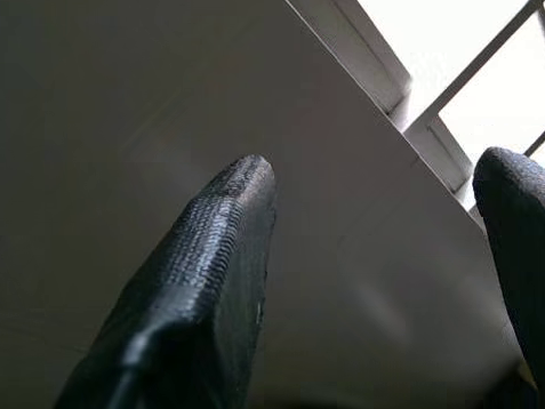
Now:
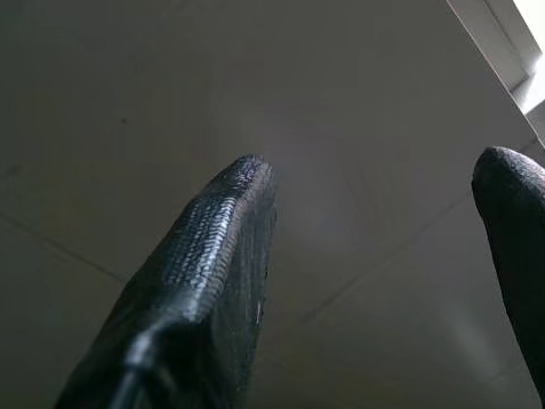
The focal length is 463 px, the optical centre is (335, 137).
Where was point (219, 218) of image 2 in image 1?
on the gripper
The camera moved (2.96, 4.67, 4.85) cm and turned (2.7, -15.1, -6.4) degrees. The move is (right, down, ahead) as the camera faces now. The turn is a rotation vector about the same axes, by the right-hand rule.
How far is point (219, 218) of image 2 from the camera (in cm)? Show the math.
Same point in image 1: it moves with the camera, so can't triangulate
Depth by eye ≈ 6.9 cm
